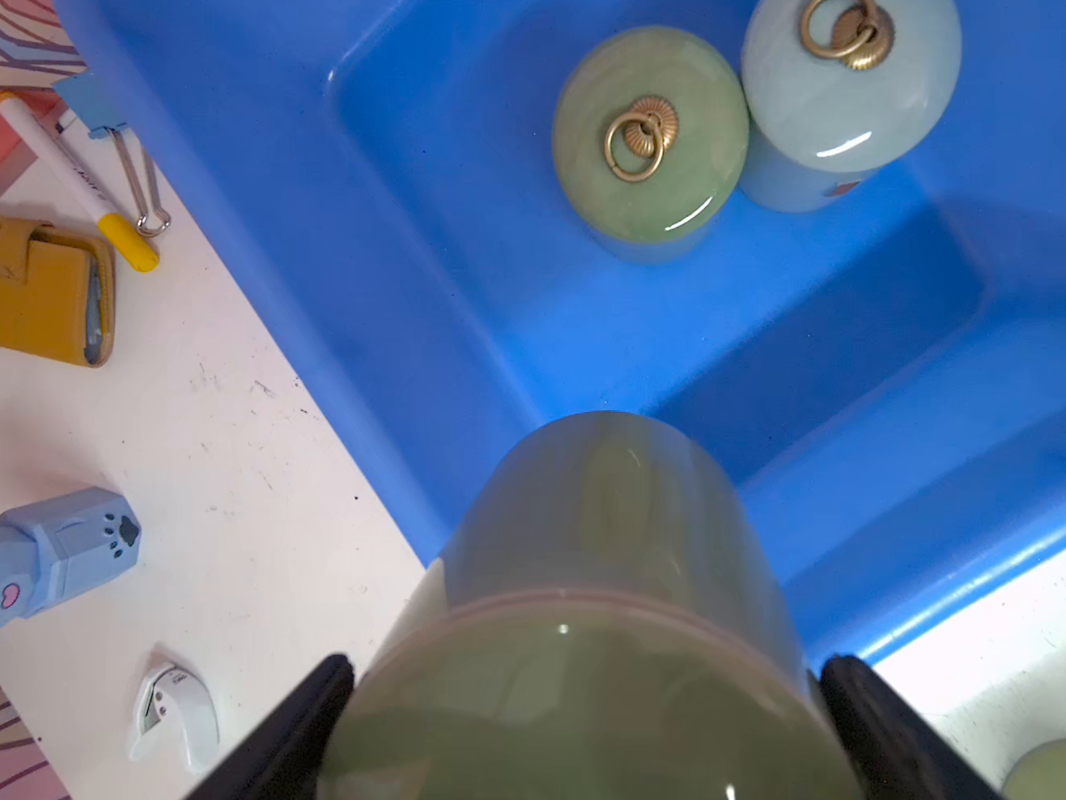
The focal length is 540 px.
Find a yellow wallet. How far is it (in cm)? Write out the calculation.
Location: (27, 289)
Edge pixels: (15, 350), (45, 223)
Span in pixels = sqrt((45 - 15)**2 + (350 - 223)**2) = 130 px
Actual span ~ 8.0 cm
Depth = focal length * actual span / span in pixels = 540 * 8.0 / 130 = 33.2 cm
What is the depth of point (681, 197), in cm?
21.7
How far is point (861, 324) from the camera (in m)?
0.295
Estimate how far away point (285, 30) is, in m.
0.284
